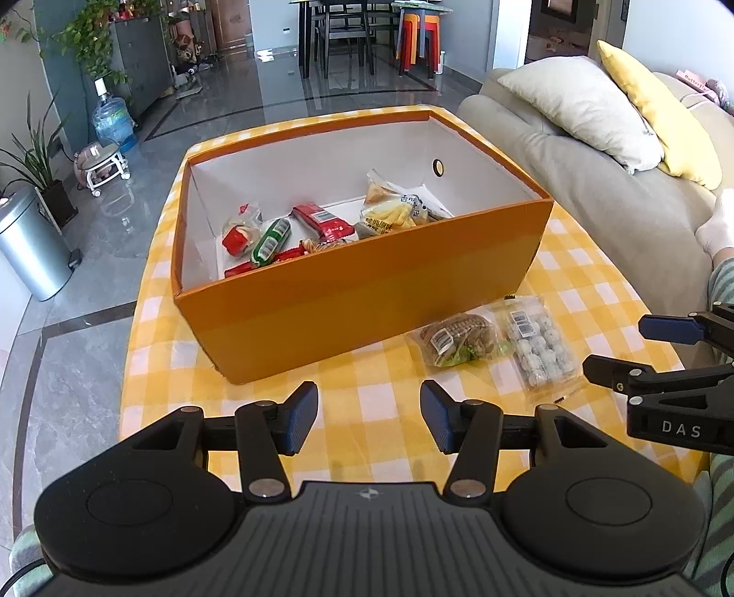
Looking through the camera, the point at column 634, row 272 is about 43.9 centimetres away.
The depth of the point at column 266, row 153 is 33.1 centimetres.
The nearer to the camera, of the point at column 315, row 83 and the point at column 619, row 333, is the point at column 619, row 333.
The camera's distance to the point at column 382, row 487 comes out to 6.2 centimetres.
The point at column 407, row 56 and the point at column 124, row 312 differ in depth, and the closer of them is the point at column 124, row 312.
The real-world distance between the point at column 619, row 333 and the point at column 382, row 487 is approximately 34.2 centimetres.
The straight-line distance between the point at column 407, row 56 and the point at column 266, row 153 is 256.6 centimetres.
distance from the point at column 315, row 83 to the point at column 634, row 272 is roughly 259.6 centimetres
